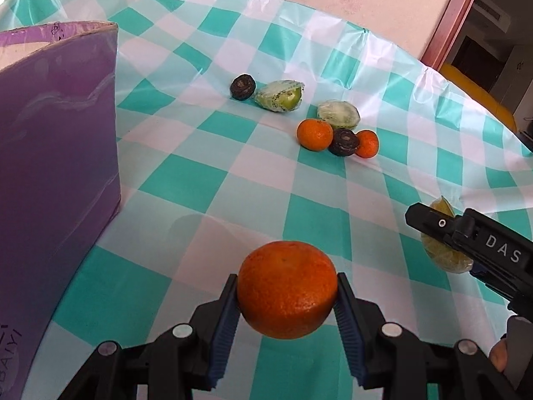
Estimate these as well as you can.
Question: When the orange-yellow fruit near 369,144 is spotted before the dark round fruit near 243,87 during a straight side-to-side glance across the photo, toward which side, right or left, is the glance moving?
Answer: left

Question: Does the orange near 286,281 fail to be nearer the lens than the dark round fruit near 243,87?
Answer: no

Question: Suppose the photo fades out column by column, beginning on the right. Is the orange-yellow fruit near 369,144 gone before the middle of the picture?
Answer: yes

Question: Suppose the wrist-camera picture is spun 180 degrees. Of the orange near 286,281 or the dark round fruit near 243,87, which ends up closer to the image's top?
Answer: the orange

